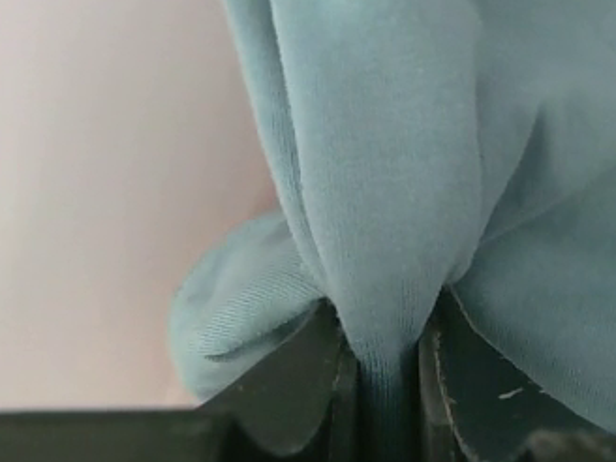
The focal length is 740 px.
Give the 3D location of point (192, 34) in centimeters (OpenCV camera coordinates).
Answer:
(-3.2, -5.5, 20.8)

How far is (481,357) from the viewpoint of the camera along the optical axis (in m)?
0.096

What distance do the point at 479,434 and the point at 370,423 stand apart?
33 millimetres

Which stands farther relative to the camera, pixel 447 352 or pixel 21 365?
pixel 21 365

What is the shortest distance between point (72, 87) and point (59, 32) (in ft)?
0.045

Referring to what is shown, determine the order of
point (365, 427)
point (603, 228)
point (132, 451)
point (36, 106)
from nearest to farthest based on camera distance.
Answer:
point (132, 451)
point (365, 427)
point (603, 228)
point (36, 106)

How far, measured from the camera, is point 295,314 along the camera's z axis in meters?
0.120

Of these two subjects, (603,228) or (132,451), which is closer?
(132,451)

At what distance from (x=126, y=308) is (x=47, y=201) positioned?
4.0 cm

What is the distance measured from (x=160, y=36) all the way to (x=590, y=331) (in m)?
0.135

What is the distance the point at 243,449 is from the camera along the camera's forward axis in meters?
0.041

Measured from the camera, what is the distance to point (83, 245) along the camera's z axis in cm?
20.4

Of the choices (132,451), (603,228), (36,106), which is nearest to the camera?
(132,451)

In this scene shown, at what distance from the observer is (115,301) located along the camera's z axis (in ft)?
0.703

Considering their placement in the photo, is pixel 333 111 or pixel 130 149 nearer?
pixel 333 111

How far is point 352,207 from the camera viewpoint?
0.104 metres

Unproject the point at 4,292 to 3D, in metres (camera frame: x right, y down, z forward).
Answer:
(-0.076, 0.015, 0.194)

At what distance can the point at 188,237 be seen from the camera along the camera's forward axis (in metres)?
0.224

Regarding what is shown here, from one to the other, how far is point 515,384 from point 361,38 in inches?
2.11

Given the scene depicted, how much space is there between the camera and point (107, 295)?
0.212 m

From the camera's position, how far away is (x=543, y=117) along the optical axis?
0.140m

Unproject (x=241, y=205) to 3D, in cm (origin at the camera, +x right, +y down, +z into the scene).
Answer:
(-2.0, -0.8, 23.4)

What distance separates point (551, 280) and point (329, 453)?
91mm
